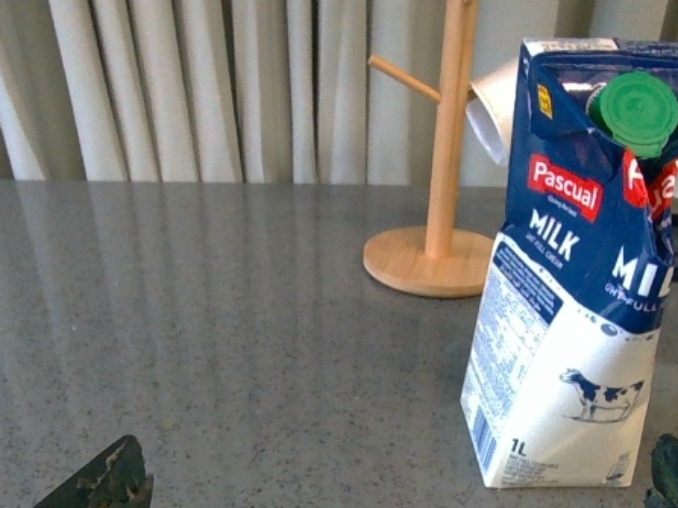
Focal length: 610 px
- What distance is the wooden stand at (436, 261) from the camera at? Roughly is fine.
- 20 in.
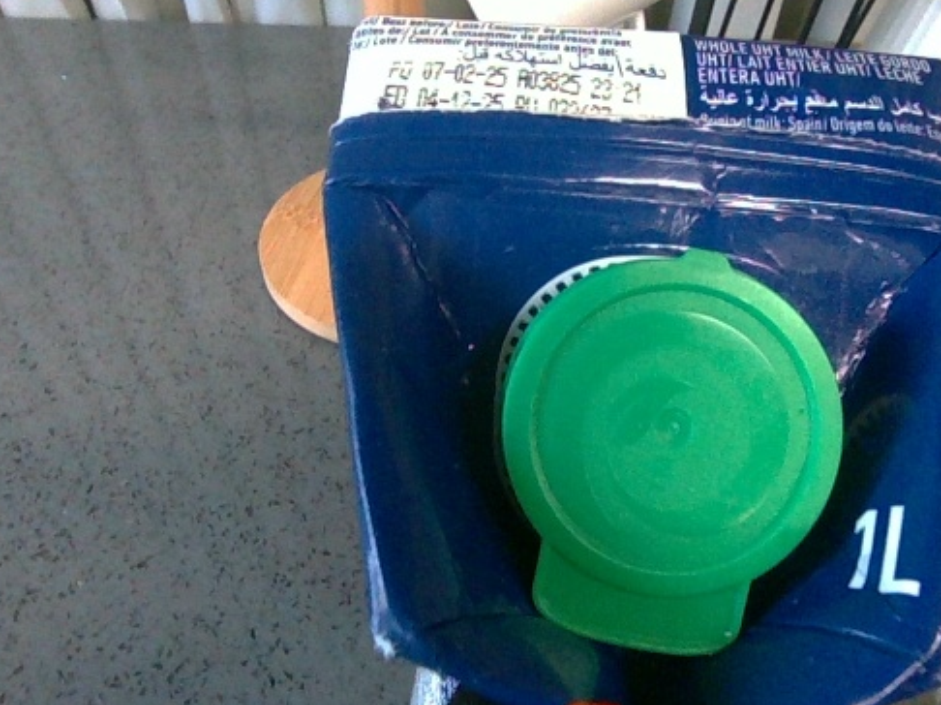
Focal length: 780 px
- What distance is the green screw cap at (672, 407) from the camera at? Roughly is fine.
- 3 in.
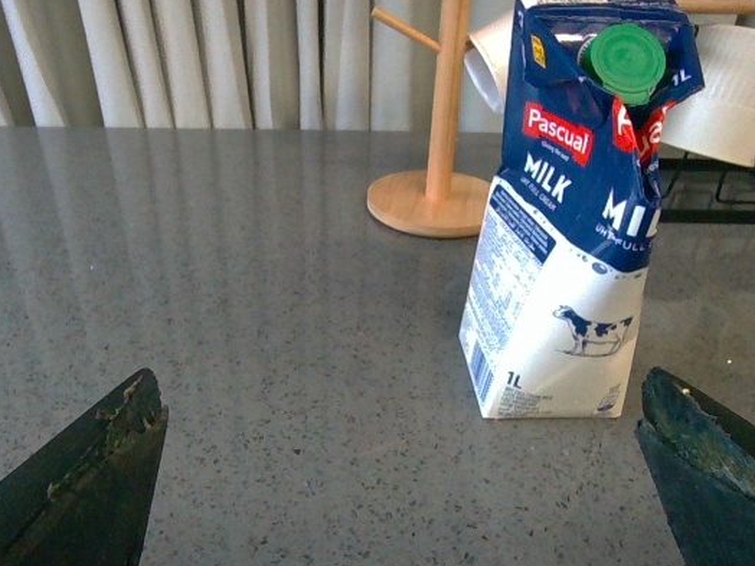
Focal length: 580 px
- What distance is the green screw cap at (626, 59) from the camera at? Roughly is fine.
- 9 in.
